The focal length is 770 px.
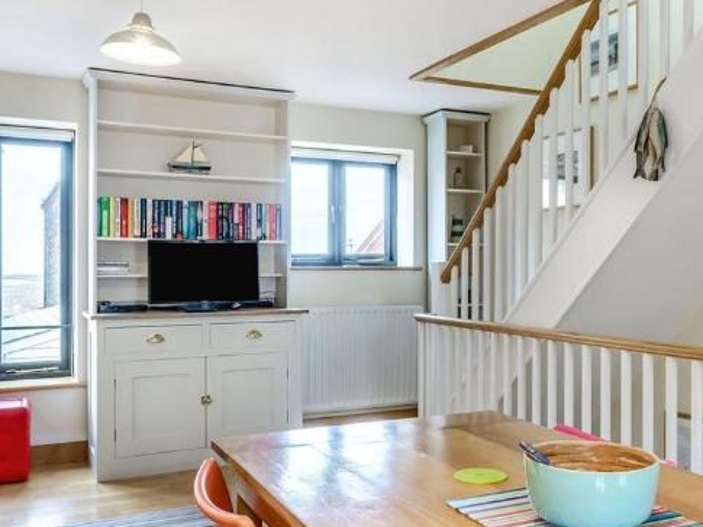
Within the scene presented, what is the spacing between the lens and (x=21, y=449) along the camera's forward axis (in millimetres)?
4498

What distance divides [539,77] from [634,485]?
449 centimetres

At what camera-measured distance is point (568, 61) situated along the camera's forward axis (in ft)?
12.1

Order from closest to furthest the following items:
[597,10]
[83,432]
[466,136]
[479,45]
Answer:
1. [597,10]
2. [479,45]
3. [83,432]
4. [466,136]

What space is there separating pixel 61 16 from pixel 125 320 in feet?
5.45

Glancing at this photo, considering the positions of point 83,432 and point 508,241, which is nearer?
point 508,241

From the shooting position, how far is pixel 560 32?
5.21m

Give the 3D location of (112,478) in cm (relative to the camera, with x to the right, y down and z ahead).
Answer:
(-132, 121, 455)

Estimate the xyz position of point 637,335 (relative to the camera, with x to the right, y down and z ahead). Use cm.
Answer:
(160, 40, 416)

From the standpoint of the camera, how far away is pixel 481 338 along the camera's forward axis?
12.7 ft

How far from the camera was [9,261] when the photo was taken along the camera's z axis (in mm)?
5131

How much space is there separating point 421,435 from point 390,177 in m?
4.42

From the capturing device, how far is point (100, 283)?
16.6 ft

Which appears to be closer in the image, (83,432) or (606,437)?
(606,437)

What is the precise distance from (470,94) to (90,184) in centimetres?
256

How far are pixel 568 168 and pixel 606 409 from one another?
1249mm

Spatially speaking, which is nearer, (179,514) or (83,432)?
(179,514)

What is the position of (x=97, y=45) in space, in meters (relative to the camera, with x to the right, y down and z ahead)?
(-1.33, -1.17, 4.32)

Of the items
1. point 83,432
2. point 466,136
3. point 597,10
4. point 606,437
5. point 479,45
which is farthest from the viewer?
point 466,136

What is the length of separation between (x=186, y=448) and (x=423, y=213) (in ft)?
8.31

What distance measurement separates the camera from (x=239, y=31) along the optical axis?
3993mm

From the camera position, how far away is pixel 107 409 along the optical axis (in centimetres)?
451

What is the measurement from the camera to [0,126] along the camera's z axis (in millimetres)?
5071
